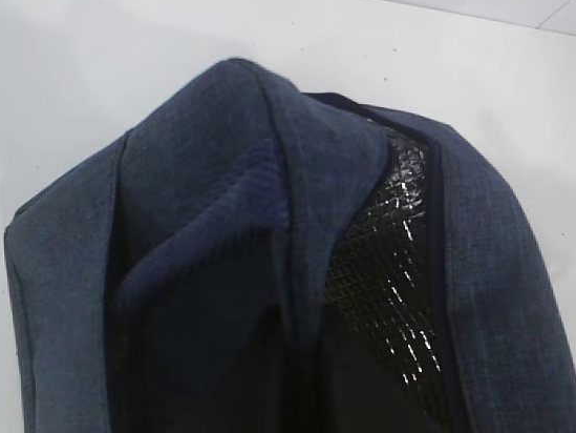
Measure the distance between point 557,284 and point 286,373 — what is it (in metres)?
0.438

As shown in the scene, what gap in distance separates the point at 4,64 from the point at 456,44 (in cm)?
40.4

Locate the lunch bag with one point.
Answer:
[219,233]

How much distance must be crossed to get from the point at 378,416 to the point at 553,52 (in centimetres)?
61.1

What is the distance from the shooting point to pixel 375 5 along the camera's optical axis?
0.492m

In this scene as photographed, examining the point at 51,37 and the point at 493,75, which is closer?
the point at 51,37

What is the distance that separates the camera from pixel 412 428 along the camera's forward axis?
7.2cm

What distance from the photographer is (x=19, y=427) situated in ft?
0.867

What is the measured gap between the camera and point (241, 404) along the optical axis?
0.078 m

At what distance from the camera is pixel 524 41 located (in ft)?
1.842

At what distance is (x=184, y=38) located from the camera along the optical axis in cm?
39.0

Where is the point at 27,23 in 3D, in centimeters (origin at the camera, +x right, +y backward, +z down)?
(-17.0, -34.0, -12.6)

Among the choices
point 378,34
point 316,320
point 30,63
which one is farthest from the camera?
point 378,34

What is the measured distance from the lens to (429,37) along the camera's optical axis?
50.3cm

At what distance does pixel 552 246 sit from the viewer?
18.47 inches

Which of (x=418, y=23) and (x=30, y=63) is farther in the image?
(x=418, y=23)

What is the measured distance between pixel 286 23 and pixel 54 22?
181 mm

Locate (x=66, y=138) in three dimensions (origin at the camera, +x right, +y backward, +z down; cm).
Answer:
(-13.8, -32.5, -4.9)
